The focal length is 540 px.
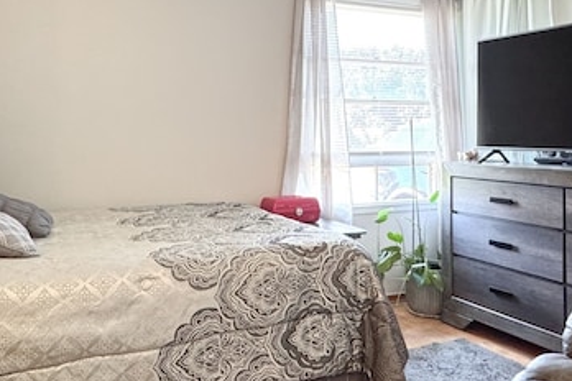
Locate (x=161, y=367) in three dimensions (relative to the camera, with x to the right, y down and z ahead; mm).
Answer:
(-397, 559, 1693)

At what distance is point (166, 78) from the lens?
3214 millimetres

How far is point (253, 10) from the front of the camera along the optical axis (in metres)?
3.45

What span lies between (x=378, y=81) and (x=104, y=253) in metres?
2.61

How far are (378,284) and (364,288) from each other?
0.07 meters

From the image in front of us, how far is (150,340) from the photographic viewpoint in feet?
5.51

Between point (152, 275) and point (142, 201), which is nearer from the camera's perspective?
point (152, 275)

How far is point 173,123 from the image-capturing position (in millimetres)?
3249

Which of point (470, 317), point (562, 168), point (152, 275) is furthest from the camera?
point (470, 317)

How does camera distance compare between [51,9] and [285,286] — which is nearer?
[285,286]

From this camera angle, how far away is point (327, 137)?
3568mm

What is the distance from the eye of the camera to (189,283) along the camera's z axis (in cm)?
175

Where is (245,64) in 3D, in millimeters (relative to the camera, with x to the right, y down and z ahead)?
(-268, -818, 3447)

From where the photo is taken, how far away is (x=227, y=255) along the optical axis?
187cm

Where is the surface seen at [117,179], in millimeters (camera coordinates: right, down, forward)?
(-1007, -64, 3124)

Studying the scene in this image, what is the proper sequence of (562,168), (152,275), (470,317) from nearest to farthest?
(152,275)
(562,168)
(470,317)

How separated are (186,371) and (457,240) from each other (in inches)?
85.7

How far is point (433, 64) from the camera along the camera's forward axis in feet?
12.9

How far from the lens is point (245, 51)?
3.44m

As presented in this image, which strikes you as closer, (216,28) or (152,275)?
(152,275)

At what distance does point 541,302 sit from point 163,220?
198cm

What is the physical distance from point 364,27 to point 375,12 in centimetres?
14

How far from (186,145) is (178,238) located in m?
1.26
